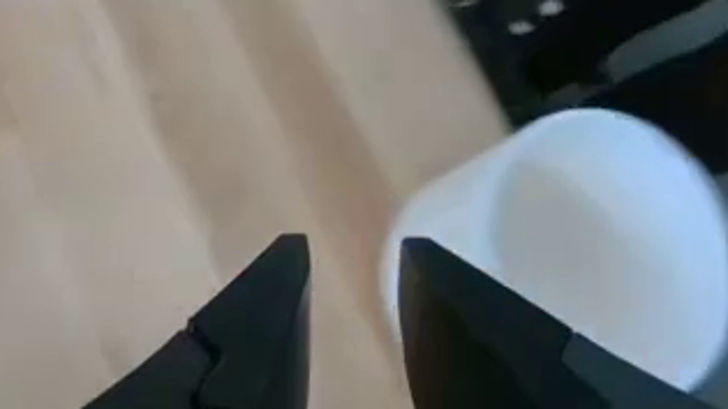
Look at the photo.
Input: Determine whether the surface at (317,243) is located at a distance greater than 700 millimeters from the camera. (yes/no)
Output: no
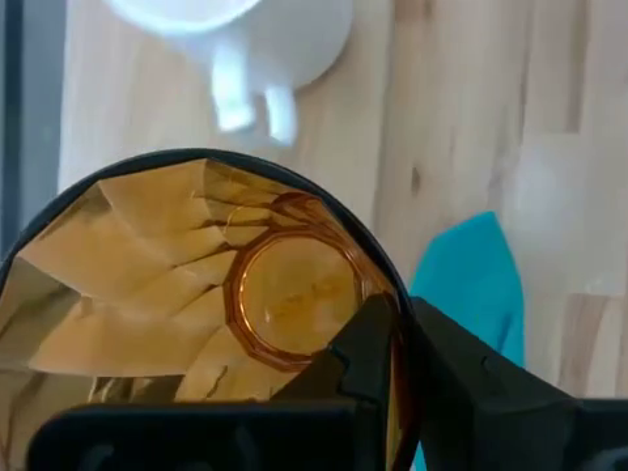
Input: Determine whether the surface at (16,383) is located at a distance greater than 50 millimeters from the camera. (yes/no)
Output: yes
